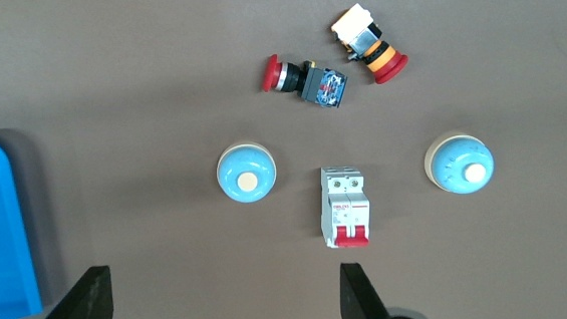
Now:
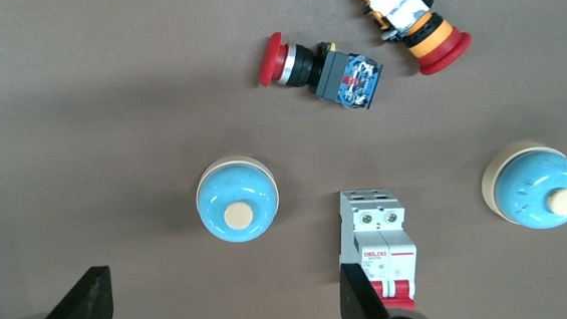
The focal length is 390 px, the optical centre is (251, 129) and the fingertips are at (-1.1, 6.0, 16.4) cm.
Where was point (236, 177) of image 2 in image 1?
[245, 155]
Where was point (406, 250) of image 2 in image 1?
[363, 203]
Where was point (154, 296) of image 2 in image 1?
[184, 244]
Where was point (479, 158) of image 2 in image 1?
[421, 144]
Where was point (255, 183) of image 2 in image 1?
[259, 160]
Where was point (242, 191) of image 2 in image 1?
[250, 165]
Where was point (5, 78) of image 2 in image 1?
[76, 83]
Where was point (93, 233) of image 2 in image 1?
[141, 198]
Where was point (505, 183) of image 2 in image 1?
[437, 160]
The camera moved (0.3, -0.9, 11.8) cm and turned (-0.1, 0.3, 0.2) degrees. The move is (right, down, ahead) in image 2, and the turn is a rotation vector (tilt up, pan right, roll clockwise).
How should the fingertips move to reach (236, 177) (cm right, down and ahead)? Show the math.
Match in image 1: (245, 155)
Lens distortion: small
Without the rotation = (245, 155) rotated by (0.1, -0.3, -0.2) degrees = (243, 154)
Parallax in y = 154 − 177 = -23 px
Pixels from centre = 154 − 129 = 25 px
Depth = (focal length × move down − pixels from centre × move ahead) / parallax = (390 × (-0.9) − 25 × 11.8) / (-23) = (-351 − 295) / (-23) = -646 / (-23) = 28.1 cm
Right of the camera = (x − centre x) × depth / focal length = (236 − 251) × 28.1 / 390 = -1.1 cm
Down from the camera = (y − centre y) × depth / focal length = (177 − 129) × 28.1 / 390 = 3.5 cm
Offset = (right, down, depth) − fingertips = (-1.1, 3.5, 28.1) − (-1.1, 6.0, 16.4) = (0.0, -2.5, 11.7) cm
If I closed now, would that point be between the fingertips? no
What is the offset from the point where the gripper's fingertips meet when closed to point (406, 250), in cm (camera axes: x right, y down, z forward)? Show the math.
Match in image 1: (363, 203)
Lens distortion: small
Without the rotation = (363, 203) rotated by (0.1, -0.3, -0.2) degrees = (361, 202)
Parallax in y = 202 − 250 = -48 px
Pixels from centre = 202 − 129 = 73 px
Depth = (focal length × move down − pixels from centre × move ahead) / parallax = (390 × (-0.9) − 73 × 11.8) / (-48) = (-351 − 861.4) / (-48) = -1212.4 / (-48) = 25.3 cm
Right of the camera ≈ 10.2 cm
Down from the camera ≈ 7.9 cm
Offset = (right, down, depth) − fingertips = (10.2, 7.9, 25.3) − (-1.1, 6.0, 16.4) = (11.3, 1.9, 8.9) cm
If I closed now, would that point be between the fingertips? no
